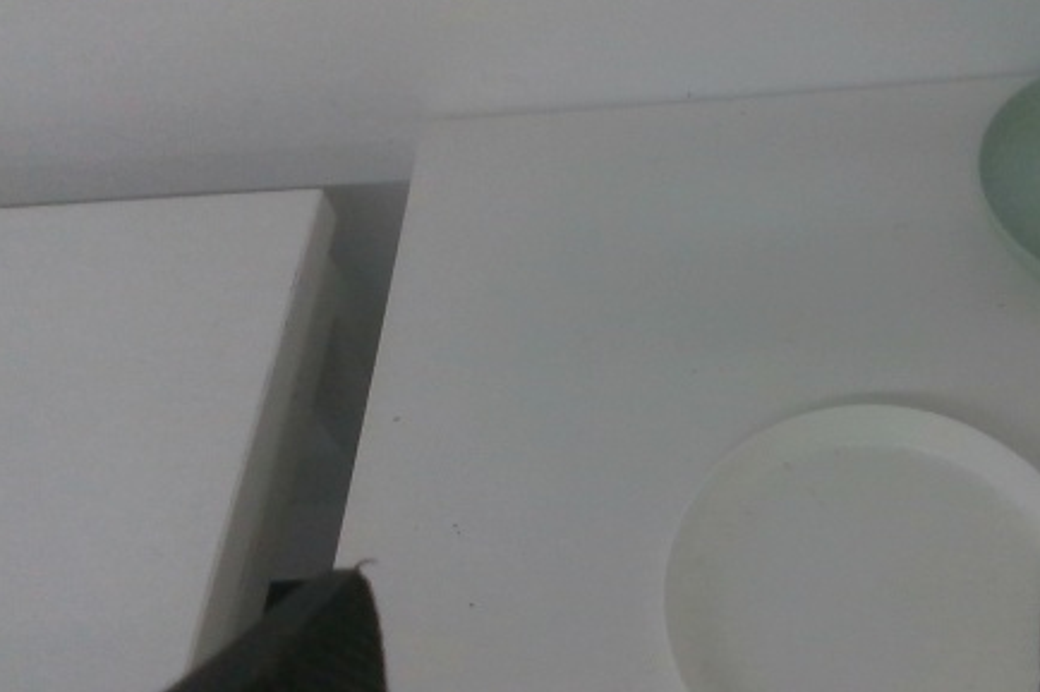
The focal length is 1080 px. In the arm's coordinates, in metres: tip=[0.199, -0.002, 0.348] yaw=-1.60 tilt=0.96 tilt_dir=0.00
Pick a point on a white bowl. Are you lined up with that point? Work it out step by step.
White bowl: at (878, 592)
Going straight down, the gripper lands: below the picture
Offset right in the picture ≈ 0.063 m
Offset up in the picture ≈ 0.140 m
Picture right, in the arm's axes = (cos(yaw), sin(yaw)) = (cos(-1.60), sin(-1.60)) = (-0.029, -1.000)
Picture up, in the arm's axes = (-sin(yaw), cos(yaw)) = (1.000, -0.029)
Move = offset right × picture right + offset up × picture up = 0.063 × (-0.029, -1.000) + 0.140 × (1.000, -0.029) = (0.138, -0.067) m
Goal = tip + move = (0.199, -0.002) + (0.138, -0.067) = (0.337, -0.069) m
Length of the move = √(0.138² + (-0.067)²) = 0.153 m
Lined up (within 0.02 m)? 0.153 ≥ 0.02, so no
